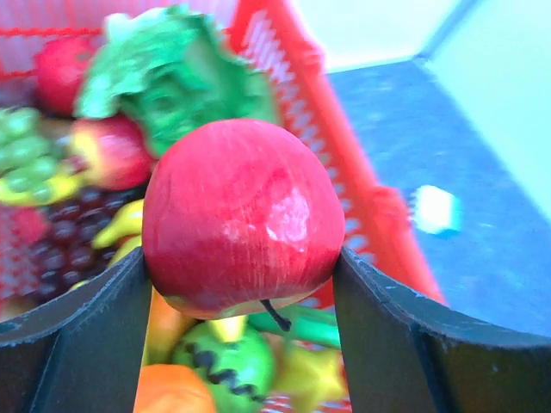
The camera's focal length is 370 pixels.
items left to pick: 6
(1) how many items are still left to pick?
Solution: there are 6 items left to pick.
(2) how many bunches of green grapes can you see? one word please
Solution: one
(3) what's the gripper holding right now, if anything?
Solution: it's holding a shiny red apple.
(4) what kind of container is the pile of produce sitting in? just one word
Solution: basket
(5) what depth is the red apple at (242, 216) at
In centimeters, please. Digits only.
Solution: 10.9
